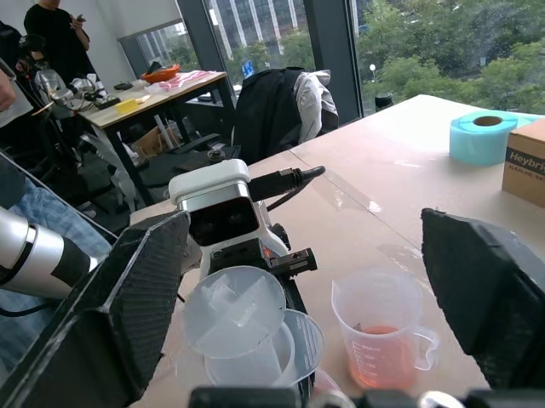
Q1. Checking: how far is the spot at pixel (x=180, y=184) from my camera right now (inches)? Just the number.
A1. 7.5

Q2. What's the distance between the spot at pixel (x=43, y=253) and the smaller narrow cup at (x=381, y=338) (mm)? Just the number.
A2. 307

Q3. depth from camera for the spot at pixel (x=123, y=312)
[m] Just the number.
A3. 0.064

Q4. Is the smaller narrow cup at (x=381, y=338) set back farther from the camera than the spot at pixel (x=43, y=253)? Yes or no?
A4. No.

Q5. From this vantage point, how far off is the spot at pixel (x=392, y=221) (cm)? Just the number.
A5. 46.9

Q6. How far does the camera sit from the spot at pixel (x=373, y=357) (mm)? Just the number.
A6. 272

